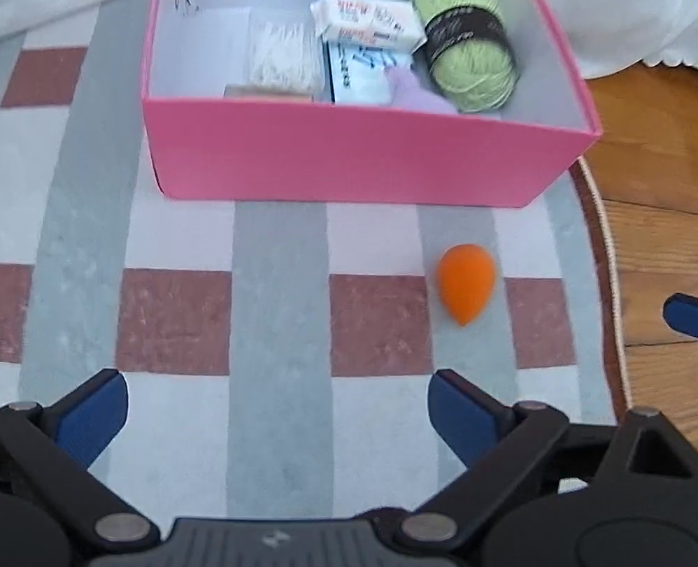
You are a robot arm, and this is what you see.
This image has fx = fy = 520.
Prompt: Which sits further from the lens, the point at (98, 275) or the point at (457, 205)?
Response: The point at (457, 205)

Prompt: The point at (498, 254) closer than the point at (626, 130)? Yes or no?
Response: Yes

Prompt: which one is more distant the point at (74, 100) or the point at (375, 130)
Response: The point at (74, 100)

Prompt: Estimate how far the point at (498, 254) lies from the point at (457, 205) in the physical scene.
Response: Approximately 1.9 inches

Prompt: Distance between the point at (98, 275) and the point at (74, 100) please
Response: Approximately 6.1 inches

Prompt: Would the point at (320, 500) be more than 7 inches from the camera in this shot? Yes or no?
Response: Yes

